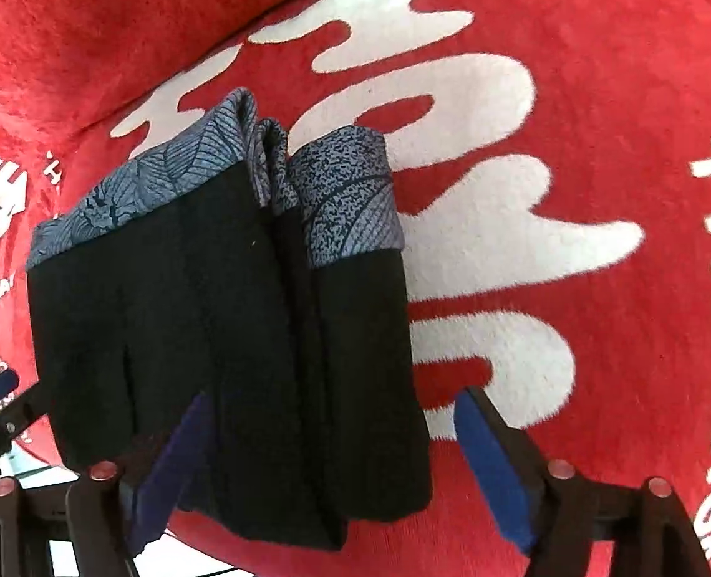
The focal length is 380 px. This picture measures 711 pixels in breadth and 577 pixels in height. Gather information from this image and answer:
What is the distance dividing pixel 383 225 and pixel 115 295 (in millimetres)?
143

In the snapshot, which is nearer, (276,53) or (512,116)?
(512,116)

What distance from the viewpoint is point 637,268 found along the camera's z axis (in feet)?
0.46

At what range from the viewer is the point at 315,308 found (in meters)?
0.14

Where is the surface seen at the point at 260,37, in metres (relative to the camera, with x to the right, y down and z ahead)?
(-0.067, -0.187, 0.235)

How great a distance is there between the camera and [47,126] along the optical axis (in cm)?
35.2

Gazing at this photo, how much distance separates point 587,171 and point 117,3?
0.33 meters

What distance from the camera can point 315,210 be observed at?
0.15 metres

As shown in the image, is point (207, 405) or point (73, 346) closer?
point (207, 405)

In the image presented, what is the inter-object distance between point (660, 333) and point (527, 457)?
11.7 centimetres

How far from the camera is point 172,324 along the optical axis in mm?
154

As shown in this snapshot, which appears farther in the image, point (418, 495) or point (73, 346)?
point (73, 346)

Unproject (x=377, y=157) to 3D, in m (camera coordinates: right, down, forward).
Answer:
(0.009, -0.054, 0.152)

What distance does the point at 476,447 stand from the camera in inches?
3.68

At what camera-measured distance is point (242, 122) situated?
0.443 feet

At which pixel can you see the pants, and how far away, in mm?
[229,341], 142 mm

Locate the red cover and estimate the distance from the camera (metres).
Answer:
[622, 147], 0.144 metres

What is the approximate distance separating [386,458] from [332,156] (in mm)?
120

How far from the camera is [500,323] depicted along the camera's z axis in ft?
0.54
